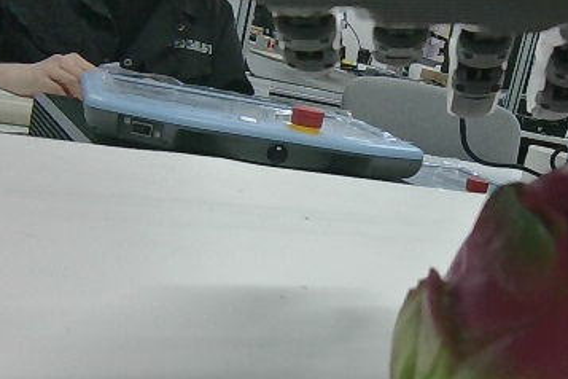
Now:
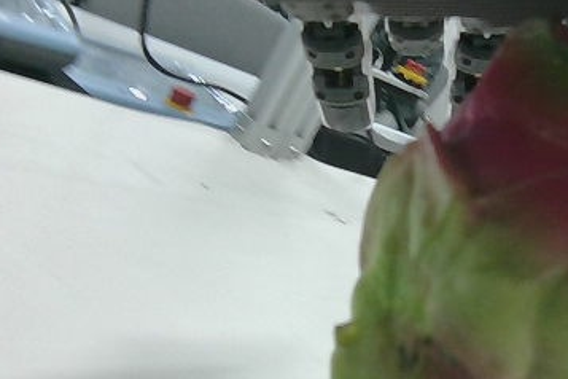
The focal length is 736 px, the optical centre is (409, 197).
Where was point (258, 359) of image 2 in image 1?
out of view
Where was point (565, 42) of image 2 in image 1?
moved
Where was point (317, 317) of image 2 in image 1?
out of view
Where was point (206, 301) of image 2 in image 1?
out of view
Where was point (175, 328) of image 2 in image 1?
out of view
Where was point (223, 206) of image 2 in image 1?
out of view
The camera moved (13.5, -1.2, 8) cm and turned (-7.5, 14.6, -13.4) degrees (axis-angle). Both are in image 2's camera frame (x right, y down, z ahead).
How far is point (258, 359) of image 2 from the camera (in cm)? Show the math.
Same point in image 1: out of view, so can't triangulate
Depth ≈ 34.9 cm
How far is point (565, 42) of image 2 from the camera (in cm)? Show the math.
Same point in image 1: it moved, so can't triangulate
Depth ≈ 10.1 cm
